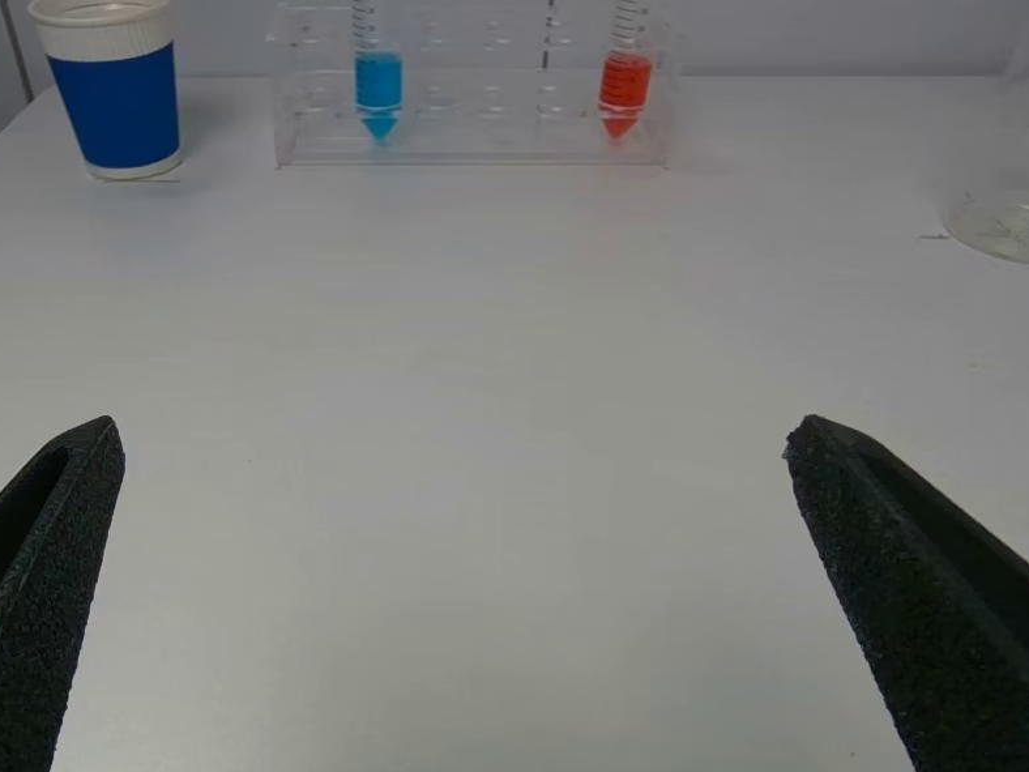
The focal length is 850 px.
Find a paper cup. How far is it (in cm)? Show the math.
Position in the image: (123, 76)
Endpoints: (61, 90), (174, 84)
Size in pixels = sqrt((174 - 61)^2 + (90 - 84)^2) = 113 px
True size ≈ 6.3 cm
Distance from the camera = focal length * true size / size in pixels = 850 * 6.3 / 113 = 47.4 cm
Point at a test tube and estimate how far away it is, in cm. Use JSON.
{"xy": [628, 67], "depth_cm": 51.2}
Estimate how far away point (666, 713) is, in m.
0.235
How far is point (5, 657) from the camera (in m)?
0.082
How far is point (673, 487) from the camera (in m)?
0.303
